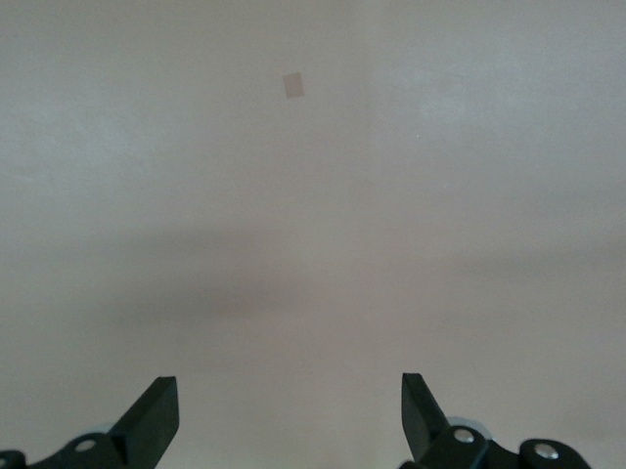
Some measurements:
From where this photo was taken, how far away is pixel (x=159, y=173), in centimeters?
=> Depth: 52.1 centimeters.
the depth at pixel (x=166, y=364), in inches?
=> It's roughly 23.0 inches from the lens.
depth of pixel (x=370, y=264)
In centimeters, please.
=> Depth: 54.4 centimeters.
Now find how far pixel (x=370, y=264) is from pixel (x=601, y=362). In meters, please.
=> 0.387 meters
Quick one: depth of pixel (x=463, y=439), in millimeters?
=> About 101 millimeters.
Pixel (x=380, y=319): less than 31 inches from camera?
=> yes
